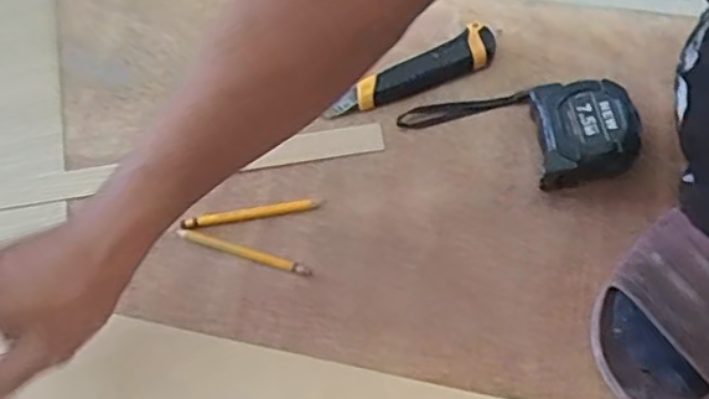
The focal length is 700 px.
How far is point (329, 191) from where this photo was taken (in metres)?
0.576

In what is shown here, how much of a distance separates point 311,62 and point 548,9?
34.0cm

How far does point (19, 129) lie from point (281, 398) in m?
0.342

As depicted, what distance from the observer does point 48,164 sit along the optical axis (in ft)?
1.994

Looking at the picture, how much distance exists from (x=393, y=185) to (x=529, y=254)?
12.4cm

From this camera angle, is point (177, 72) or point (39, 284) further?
point (177, 72)

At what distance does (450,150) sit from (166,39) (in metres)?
0.289

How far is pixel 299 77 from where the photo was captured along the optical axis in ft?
1.253

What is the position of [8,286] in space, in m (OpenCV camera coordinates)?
(-0.193, 0.049, 0.399)

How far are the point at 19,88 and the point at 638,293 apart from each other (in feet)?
1.813

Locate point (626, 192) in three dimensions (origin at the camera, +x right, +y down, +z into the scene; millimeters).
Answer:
(217, -5, 551)

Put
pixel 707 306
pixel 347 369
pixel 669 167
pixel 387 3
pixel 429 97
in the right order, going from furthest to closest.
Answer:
pixel 429 97
pixel 669 167
pixel 347 369
pixel 707 306
pixel 387 3

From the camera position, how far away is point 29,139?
62.4 cm

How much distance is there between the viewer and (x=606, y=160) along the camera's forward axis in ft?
1.742

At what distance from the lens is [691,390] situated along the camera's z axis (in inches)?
17.98

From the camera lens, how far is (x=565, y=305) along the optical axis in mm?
515

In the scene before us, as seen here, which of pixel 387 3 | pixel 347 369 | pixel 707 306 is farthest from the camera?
pixel 347 369

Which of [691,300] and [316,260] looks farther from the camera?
[316,260]

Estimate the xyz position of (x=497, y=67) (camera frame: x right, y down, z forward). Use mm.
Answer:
(129, -119, 627)

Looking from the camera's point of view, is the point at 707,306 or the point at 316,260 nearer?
the point at 707,306

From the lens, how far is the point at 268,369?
51.0 cm

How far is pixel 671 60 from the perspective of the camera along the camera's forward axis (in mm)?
609

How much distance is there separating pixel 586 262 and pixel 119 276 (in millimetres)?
336
